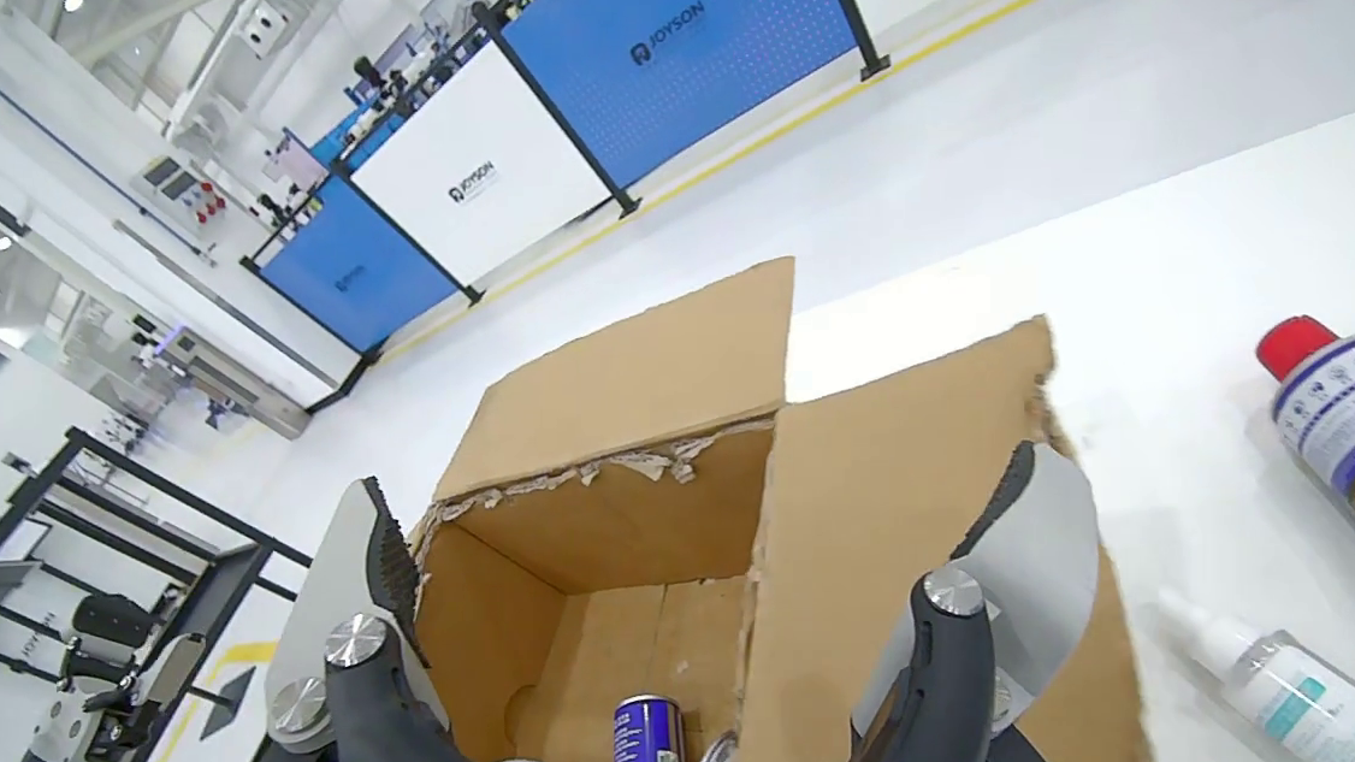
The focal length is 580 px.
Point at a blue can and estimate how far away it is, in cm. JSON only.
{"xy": [650, 746], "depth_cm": 35.7}
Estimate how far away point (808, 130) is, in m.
2.642
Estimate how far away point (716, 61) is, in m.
2.664
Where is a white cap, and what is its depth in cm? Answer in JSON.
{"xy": [1209, 635], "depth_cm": 24.5}
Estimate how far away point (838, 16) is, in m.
2.449
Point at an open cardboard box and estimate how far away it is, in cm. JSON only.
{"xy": [903, 438], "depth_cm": 24.2}
